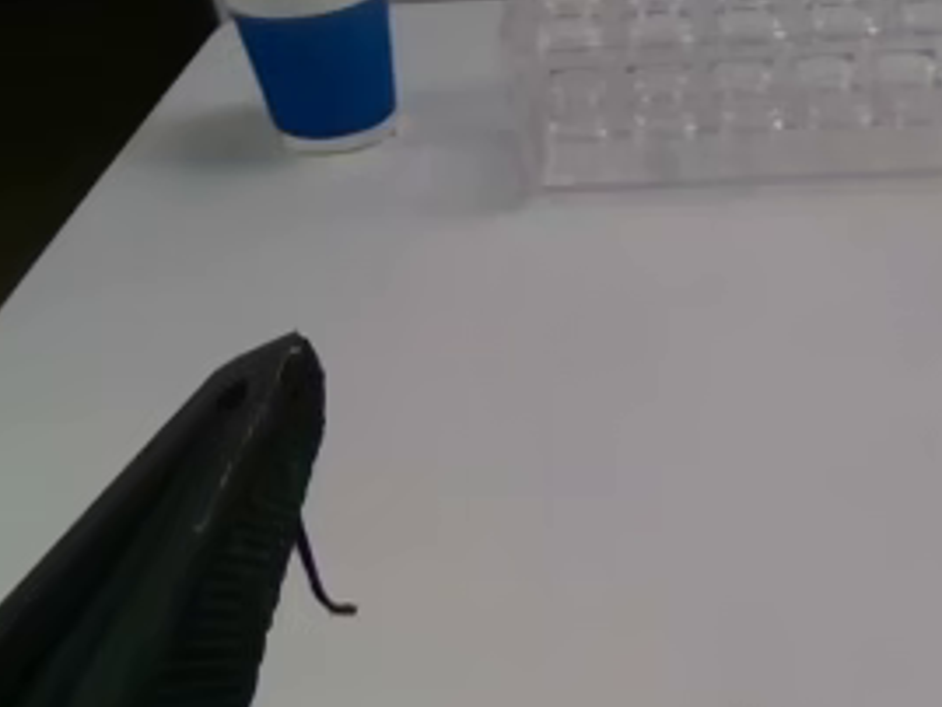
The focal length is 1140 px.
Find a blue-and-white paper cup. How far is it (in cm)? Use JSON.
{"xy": [306, 1], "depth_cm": 48.2}
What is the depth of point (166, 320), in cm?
43.8
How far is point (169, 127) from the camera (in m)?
0.57
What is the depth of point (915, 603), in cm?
31.4
